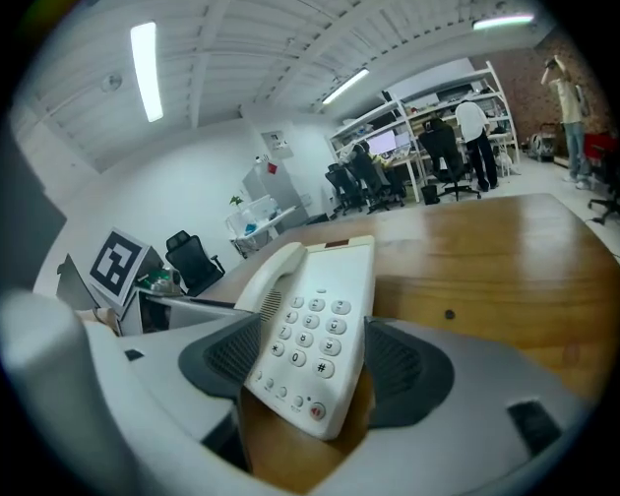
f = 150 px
estimated depth of the phone: 0.13 metres
